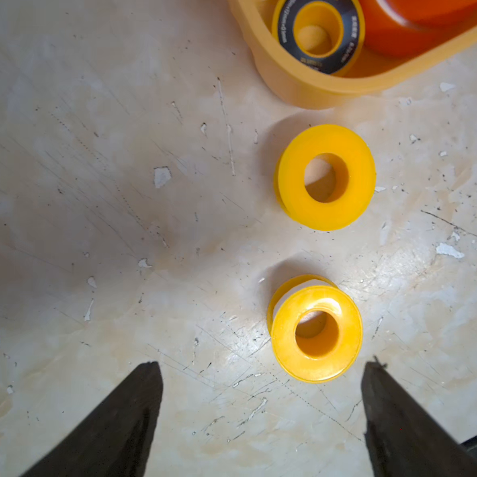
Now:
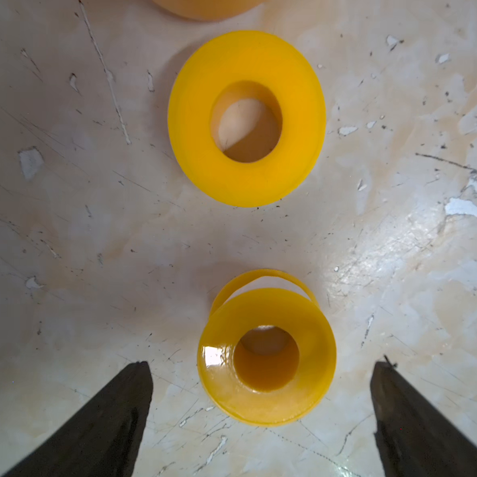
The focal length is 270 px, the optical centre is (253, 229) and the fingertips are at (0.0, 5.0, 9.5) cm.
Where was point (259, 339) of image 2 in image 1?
[310, 322]
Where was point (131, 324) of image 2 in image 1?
[211, 303]
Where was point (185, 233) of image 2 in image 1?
[262, 241]
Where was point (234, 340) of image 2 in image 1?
[297, 319]
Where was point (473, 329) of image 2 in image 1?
[448, 335]
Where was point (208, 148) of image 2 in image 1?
[301, 190]
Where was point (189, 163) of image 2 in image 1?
[287, 196]
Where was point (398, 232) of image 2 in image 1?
[405, 261]
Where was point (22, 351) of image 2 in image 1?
[123, 314]
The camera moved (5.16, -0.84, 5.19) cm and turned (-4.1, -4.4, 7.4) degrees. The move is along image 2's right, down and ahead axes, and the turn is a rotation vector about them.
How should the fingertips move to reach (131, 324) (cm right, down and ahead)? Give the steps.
In image 1: (211, 303)
Lens distortion: small
Without the rotation = (211, 303) rotated by (4.1, 4.4, -7.4) degrees = (241, 285)
Shift in x = 241 − 131 = 110 px
Pixels from centre = 241 − 253 = -12 px
Depth = (focal length × move right − pixels from centre × move ahead) / shift = (270 × 5.16 − (-12) × 5.19) / 110 = (1393.2 − (-62.28)) / 110 = 1455.48 / 110 = 13.2 cm
Right of the camera ≈ -6.0 cm
Down from the camera ≈ 4.4 cm
From the fingertips = (right, down, depth) − fingertips = (-6.0, 4.4, 13.2) − (0.0, 5.0, 9.5) = (-6.0, -0.6, 3.7) cm
Between the fingers? no
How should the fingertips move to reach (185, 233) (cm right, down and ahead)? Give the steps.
In image 1: (262, 241)
Lens distortion: small
Without the rotation = (262, 241) rotated by (4.1, 4.4, -7.4) degrees = (283, 219)
Shift in x = 283 − 185 = 98 px
Pixels from centre = 283 − 253 = 30 px
Depth = (focal length × move right − pixels from centre × move ahead) / shift = (270 × 5.16 − 30 × 5.19) / 98 = (1393.2 − 155.7) / 98 = 1237.5 / 98 = 12.6 cm
Right of the camera = (x − centre x) × depth / focal length = (185 − 253) × 12.6 / 270 = -3.2 cm
Down from the camera = (y − centre y) × depth / focal length = (233 − 229) × 12.6 / 270 = 0.2 cm
From the fingertips = (right, down, depth) − fingertips = (-3.2, 0.2, 12.6) − (0.0, 5.0, 9.5) = (-3.2, -4.8, 3.1) cm
Between the fingers? no
